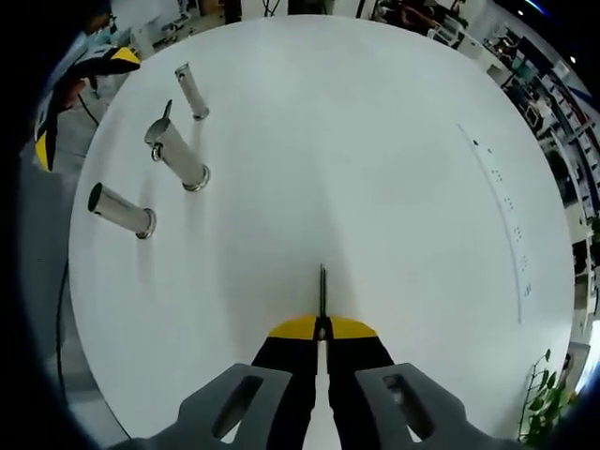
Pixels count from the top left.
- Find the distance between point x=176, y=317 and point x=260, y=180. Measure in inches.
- around 4.9 inches
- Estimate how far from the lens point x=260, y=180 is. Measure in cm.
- around 14.3 centimeters
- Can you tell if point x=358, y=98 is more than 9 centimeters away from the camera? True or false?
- true
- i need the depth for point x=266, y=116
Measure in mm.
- around 160 millimeters
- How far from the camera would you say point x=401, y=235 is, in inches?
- around 5.6 inches
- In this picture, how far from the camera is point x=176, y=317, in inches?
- around 4.4 inches
